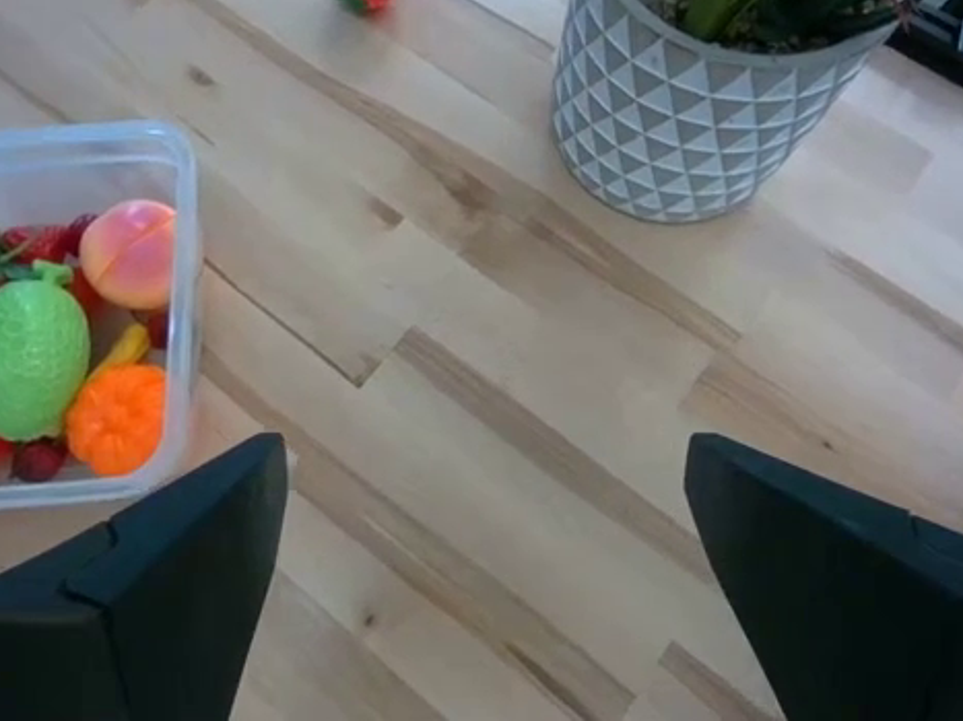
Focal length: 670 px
Input: Ranking the objects by how close they appear to the image's bottom edge, closest first, does the potted plant rank above the green fruit @ [25, 349]?
Output: no
Input: If the photo were flipped horizontally, which side would the red berry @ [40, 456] be on, left or right?
Output: right
Input: Does the potted plant lie within pixel columns 0 to width / 2?
Output: no
Input: With pixel x growing to the right, is the x of the potted plant minus the x of the red berry positive or negative?
Output: positive
Input: Is there more horizontal room between the green fruit @ [25, 349] and the left edge of the photo than between it and the right edge?
Output: no
Input: In a NumPy image array indexed as img[row, col] with row 0 at the top, is the row index of the green fruit @ [25, 349] smaller than that of the potted plant?
Output: no
